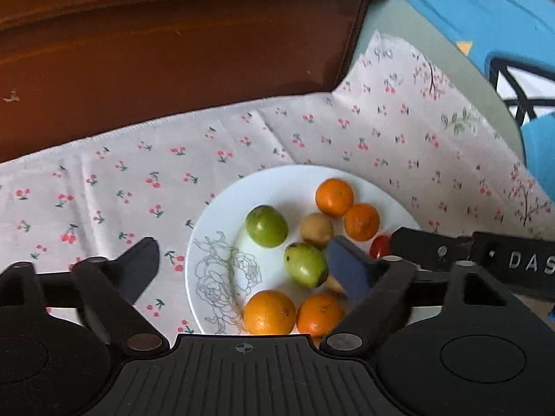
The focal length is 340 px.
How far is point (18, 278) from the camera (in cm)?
7.7
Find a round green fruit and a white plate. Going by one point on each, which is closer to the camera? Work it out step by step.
Round green fruit: at (266, 226), depth ≈ 24.7 cm
White plate: at (290, 180), depth ≈ 30.1 cm
Comparison: 24.7 < 30.1
Answer: round green fruit
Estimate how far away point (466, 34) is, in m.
0.268
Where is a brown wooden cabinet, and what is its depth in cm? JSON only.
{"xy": [144, 45], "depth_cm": 27.6}
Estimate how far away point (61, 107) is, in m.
0.278
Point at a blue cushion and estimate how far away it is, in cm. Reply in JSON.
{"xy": [496, 26], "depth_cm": 23.7}
